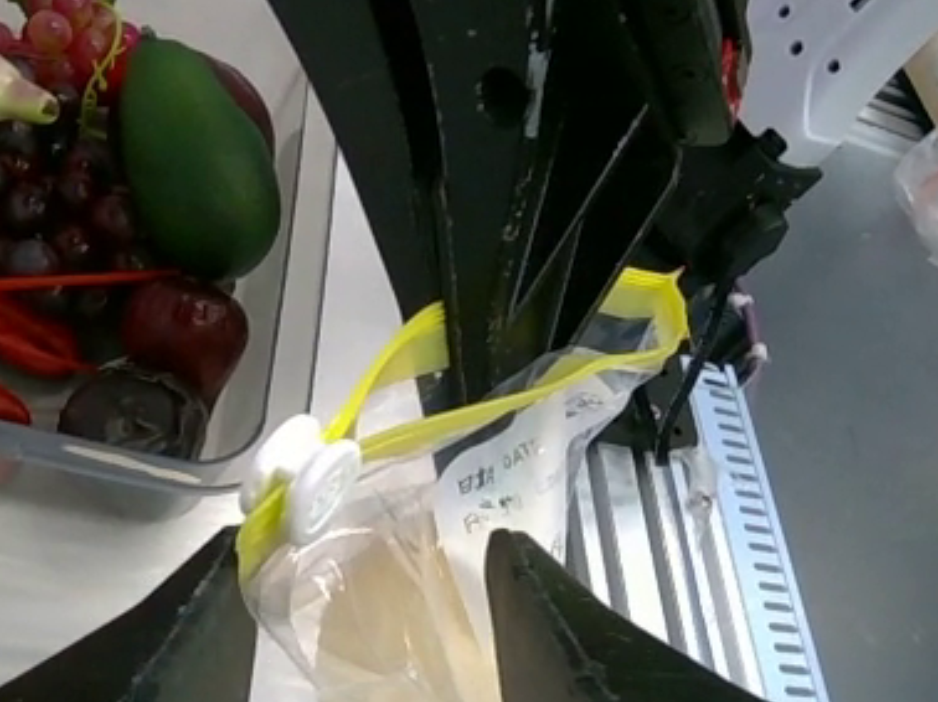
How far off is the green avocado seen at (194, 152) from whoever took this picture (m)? 0.380
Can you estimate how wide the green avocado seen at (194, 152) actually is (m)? 0.056
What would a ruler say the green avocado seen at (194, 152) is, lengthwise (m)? 0.100
